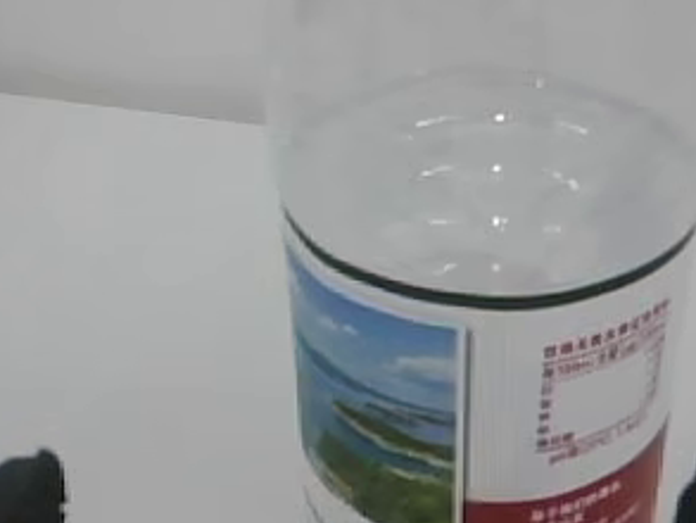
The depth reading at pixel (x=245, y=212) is 0.398 m.
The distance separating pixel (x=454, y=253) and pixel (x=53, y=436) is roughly 0.194 m.
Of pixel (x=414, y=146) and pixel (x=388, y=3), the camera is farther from pixel (x=388, y=3).
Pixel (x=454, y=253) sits 0.149 m from the camera.
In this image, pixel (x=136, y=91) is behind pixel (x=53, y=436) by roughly 0.162 m.
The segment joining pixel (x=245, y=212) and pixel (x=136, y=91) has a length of 0.107 m.
